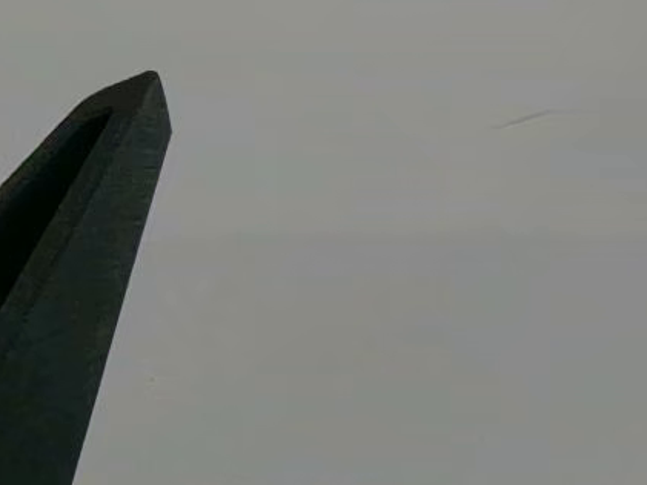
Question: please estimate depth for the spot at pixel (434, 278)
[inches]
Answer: 11.5 inches

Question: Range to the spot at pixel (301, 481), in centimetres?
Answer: 26.2 centimetres

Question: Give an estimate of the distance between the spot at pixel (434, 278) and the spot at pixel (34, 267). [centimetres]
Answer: 20.0 centimetres

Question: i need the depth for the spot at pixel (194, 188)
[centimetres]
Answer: 32.5 centimetres

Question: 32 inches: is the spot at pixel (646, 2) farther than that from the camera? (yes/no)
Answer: no

